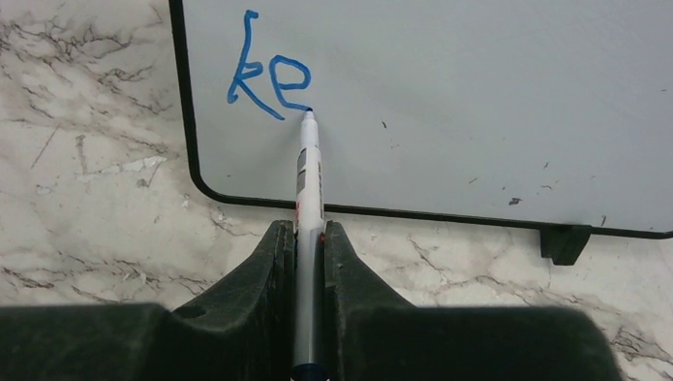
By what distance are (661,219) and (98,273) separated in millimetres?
331

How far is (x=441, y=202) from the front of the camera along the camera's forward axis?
0.24 meters

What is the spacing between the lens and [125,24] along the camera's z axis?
0.28 m

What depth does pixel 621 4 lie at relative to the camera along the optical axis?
169 mm

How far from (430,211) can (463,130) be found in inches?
2.23

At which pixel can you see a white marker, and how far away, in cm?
[308,171], 16.6 cm

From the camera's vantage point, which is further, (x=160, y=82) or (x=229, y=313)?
(x=160, y=82)

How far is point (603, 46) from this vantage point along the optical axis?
0.594 ft

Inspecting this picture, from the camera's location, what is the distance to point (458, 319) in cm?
3.3

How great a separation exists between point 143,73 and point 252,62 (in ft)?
0.42

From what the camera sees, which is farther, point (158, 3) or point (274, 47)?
point (158, 3)

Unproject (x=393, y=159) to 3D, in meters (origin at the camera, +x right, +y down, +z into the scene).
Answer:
(0.030, -0.016, 0.223)

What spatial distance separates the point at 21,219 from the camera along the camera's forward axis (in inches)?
9.57

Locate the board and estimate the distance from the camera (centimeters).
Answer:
[495,88], 19.5 centimeters

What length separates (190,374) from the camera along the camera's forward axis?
47mm

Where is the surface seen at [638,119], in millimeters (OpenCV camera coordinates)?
(147, -35, 205)

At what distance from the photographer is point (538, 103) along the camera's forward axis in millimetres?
200

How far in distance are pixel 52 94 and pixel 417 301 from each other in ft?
0.88

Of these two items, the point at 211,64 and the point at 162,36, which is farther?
the point at 162,36
